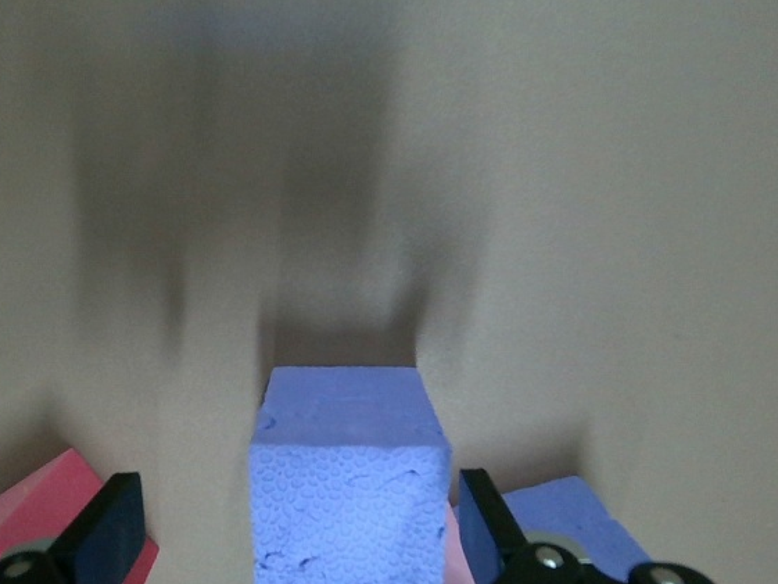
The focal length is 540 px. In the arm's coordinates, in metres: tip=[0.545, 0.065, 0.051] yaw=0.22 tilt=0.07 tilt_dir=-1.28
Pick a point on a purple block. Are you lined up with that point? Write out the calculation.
Purple block: at (351, 452)
Going straight down, the gripper lands at: (302, 477)
Gap right in the image ≈ 0.016 m
Gap up in the image ≈ 0.010 m
Image right, in the arm's axes = (cos(yaw), sin(yaw)) = (cos(0.22), sin(0.22)) = (0.976, 0.218)
Image up, in the arm's axes = (-sin(yaw), cos(yaw)) = (-0.218, 0.976)
Move = gap right * image right + gap up * image up = 0.016 * (0.976, 0.218) + 0.010 * (-0.218, 0.976) = (0.013, 0.013) m
Target = tip + move = (0.545, 0.065) + (0.013, 0.013) = (0.558, 0.078) m
Distance to move = sqrt(0.013^2 + 0.013^2) = 0.018 m
Lined up (within 0.02 m)? 0.018 < 0.02, so yes
